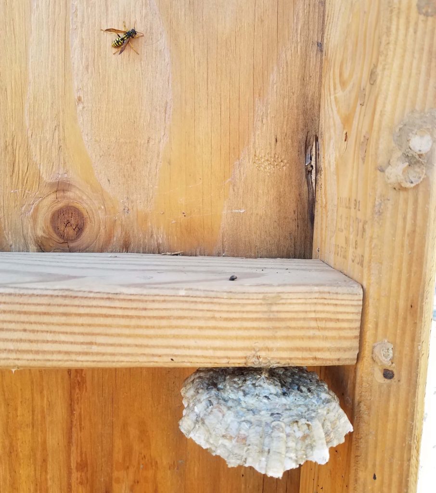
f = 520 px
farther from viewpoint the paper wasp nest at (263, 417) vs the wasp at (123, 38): the wasp
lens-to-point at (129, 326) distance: 9 in
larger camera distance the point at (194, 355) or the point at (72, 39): the point at (72, 39)
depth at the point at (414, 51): 9 in
